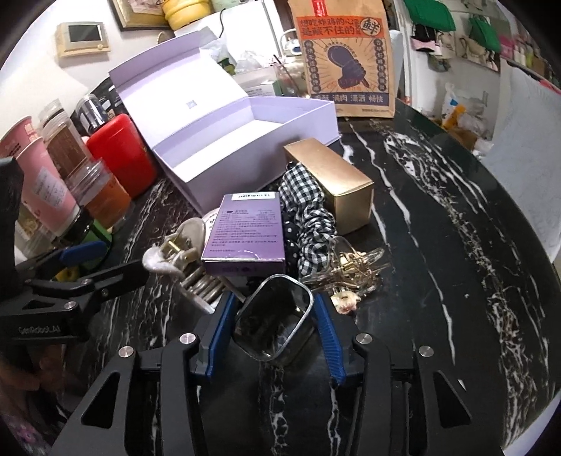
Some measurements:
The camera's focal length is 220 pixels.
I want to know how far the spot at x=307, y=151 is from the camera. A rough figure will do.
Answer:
19 cm.
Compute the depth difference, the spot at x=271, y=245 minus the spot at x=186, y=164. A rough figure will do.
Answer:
-22 cm.
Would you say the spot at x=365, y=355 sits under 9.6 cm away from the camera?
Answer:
Yes.
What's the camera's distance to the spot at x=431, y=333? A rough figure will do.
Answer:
11 cm.
